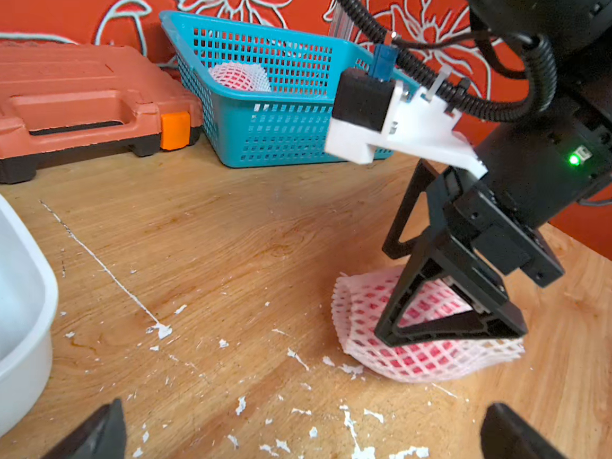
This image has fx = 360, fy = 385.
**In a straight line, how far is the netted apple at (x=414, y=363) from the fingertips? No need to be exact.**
7 in

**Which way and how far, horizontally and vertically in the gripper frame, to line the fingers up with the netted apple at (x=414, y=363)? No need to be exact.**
right 3 in, down 4 in

